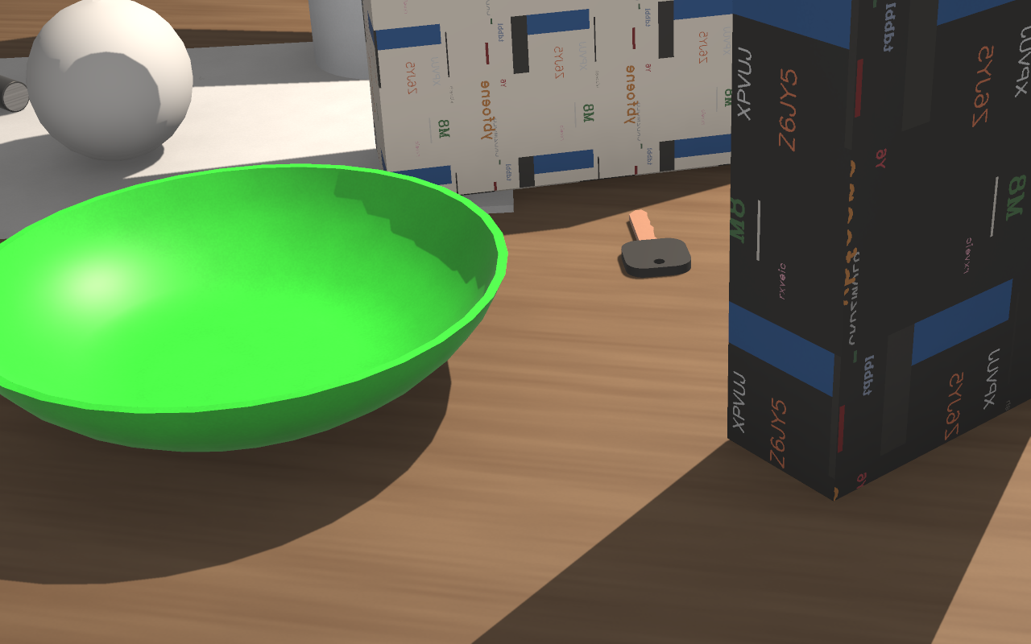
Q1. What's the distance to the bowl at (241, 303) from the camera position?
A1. ~0.545 m

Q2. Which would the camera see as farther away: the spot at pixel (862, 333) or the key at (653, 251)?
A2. The key at (653, 251)

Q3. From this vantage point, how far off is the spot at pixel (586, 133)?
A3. ~0.616 m

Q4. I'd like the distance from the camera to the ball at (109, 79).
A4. ~0.628 m

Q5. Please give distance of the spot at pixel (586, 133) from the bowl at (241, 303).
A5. ~0.155 m

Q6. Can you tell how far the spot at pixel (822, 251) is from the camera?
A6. ~0.402 m

